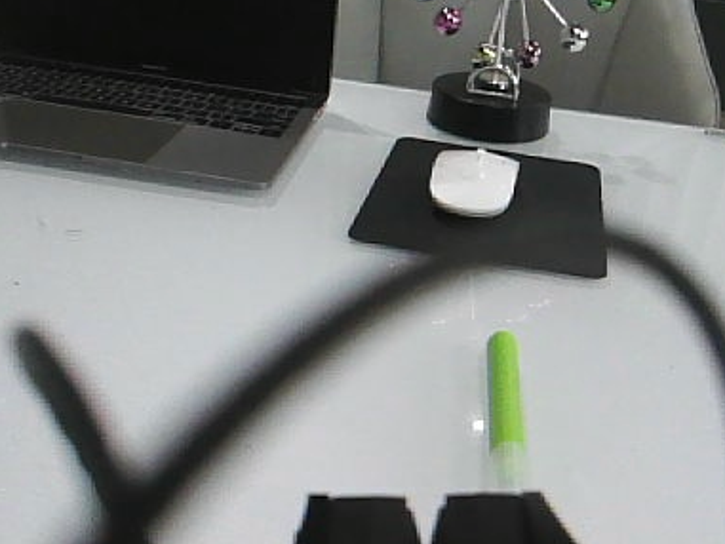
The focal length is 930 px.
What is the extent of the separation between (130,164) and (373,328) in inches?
9.43

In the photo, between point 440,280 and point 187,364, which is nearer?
point 187,364

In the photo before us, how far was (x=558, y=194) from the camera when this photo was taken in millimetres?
681

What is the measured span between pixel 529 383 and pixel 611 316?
0.10 meters

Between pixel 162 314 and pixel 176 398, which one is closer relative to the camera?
pixel 176 398

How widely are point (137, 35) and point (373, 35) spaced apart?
0.949 ft

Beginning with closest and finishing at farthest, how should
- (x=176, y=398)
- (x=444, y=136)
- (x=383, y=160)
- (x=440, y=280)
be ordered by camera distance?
(x=176, y=398) → (x=440, y=280) → (x=383, y=160) → (x=444, y=136)

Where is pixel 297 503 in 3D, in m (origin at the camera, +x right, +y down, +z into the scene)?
(-0.025, 0.091, 0.367)

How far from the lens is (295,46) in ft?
2.63

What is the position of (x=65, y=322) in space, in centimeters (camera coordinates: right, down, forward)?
(-14.6, 2.5, 47.2)

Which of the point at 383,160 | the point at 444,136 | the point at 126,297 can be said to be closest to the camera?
the point at 126,297

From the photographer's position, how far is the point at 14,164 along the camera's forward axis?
25.24 inches

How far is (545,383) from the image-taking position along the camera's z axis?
1.504ft

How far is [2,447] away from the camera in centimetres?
38.4

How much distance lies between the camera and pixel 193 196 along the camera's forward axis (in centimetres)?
62.3

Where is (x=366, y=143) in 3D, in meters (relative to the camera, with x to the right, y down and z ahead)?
(0.003, -0.102, 0.748)

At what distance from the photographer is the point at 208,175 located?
635 millimetres

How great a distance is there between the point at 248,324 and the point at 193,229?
0.385 ft

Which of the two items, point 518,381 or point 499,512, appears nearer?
point 499,512

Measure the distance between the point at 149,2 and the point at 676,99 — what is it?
1.634 ft

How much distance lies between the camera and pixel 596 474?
397mm

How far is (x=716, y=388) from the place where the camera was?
467 mm

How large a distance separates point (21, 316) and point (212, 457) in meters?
0.15
